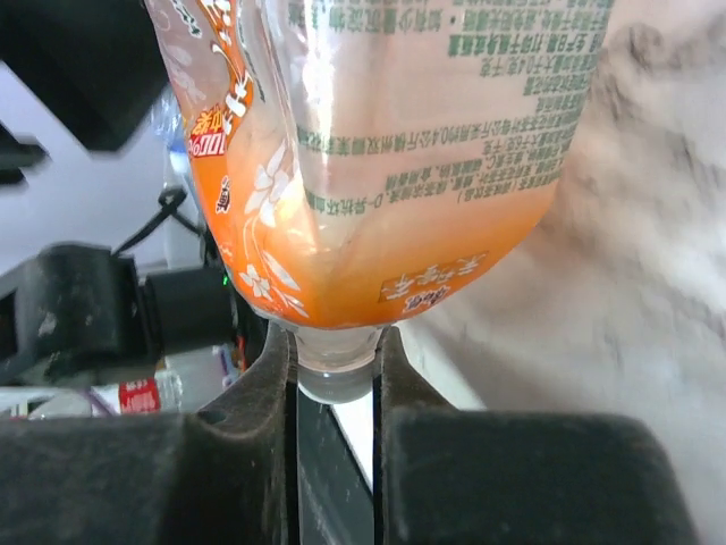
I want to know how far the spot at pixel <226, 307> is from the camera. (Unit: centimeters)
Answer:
32.3
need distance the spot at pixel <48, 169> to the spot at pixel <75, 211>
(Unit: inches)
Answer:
2.4
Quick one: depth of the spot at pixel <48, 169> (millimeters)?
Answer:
493
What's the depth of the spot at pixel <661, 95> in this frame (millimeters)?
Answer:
84
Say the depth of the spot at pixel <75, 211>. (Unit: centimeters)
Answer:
54.0
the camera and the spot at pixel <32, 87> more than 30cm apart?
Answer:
No.
